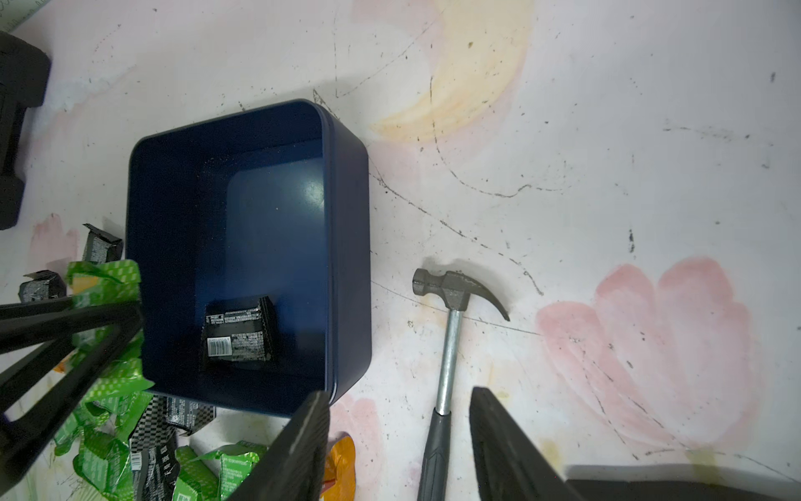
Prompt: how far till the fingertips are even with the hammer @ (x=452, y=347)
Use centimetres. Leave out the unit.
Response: 7.8

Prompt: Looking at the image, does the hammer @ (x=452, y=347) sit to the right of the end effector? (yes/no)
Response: yes

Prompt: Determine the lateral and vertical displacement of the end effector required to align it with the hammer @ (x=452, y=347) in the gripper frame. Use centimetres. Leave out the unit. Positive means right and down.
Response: (3.6, 5.2)

